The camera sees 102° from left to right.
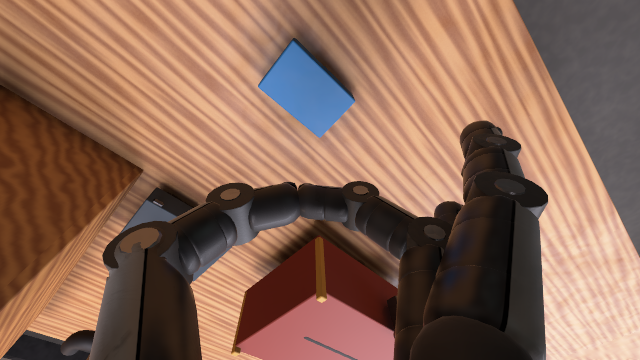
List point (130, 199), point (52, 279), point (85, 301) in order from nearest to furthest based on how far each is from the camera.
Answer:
point (52, 279) → point (130, 199) → point (85, 301)

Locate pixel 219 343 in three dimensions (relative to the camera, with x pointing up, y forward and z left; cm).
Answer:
(-38.9, 62.5, 23.9)

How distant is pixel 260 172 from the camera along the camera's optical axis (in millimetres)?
370

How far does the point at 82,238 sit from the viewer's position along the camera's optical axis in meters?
0.30

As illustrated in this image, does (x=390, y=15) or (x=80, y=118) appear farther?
(x=80, y=118)

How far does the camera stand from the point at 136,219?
0.35 m

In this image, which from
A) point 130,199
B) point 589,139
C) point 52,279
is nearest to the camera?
point 52,279

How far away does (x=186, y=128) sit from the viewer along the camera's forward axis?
1.086 feet

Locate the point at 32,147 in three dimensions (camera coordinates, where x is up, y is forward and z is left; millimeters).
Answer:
(34, 277, 303)

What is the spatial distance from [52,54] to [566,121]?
614 millimetres

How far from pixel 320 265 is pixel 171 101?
26.9 centimetres

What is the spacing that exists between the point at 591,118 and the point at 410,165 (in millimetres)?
1385

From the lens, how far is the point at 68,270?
41.1 cm

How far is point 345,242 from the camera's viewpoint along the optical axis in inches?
17.82

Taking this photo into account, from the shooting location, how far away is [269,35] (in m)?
0.28

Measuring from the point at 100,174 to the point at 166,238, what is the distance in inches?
12.18

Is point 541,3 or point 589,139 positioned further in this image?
point 589,139

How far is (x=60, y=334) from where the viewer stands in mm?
580

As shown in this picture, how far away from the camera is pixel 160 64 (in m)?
0.29

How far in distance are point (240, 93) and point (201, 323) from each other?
0.52m

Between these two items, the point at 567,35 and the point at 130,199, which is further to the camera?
the point at 567,35

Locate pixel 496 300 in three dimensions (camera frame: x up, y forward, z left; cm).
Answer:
(-2.0, 4.3, -2.9)

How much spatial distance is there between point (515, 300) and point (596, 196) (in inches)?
21.63
